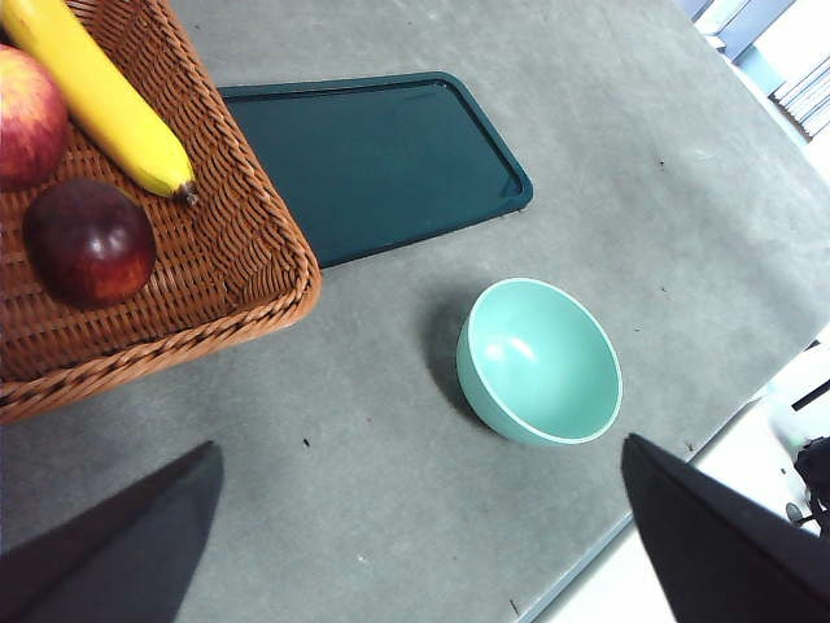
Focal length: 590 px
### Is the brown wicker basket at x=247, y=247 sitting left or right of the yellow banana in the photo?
Right.

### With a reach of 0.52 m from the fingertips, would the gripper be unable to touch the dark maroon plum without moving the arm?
No.

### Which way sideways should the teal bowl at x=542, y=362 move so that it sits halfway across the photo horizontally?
Left.

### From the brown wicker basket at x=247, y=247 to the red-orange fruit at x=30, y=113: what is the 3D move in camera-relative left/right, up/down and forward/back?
Left by 0.09 m / up by 0.06 m / back by 0.06 m.

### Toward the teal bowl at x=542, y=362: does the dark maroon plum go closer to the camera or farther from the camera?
Farther.

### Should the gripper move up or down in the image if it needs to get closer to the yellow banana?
Up.

